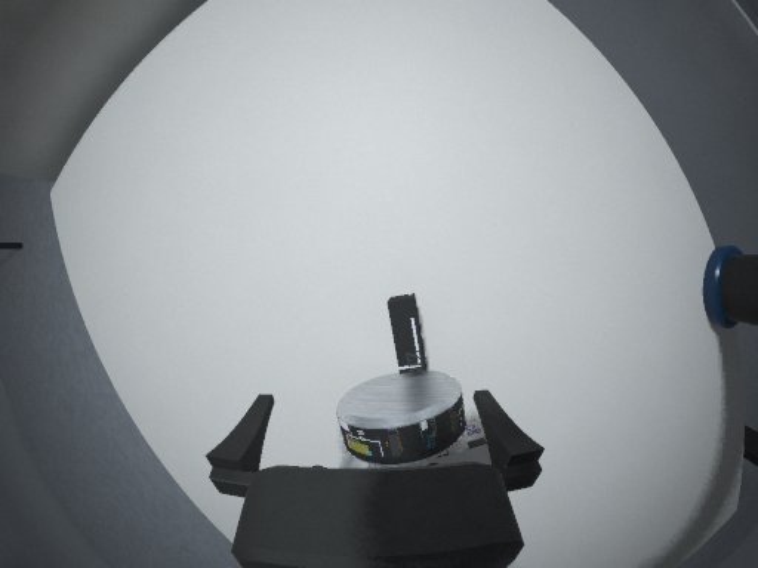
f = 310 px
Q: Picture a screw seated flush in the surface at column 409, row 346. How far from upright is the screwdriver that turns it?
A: 0°
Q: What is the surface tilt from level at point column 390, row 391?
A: 90°
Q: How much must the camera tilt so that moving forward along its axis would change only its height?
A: 7°
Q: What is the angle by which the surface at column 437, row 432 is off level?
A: 32°
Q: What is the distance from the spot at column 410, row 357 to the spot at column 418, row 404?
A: 1.6 inches
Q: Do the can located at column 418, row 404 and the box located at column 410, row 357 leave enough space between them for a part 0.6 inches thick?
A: Nope
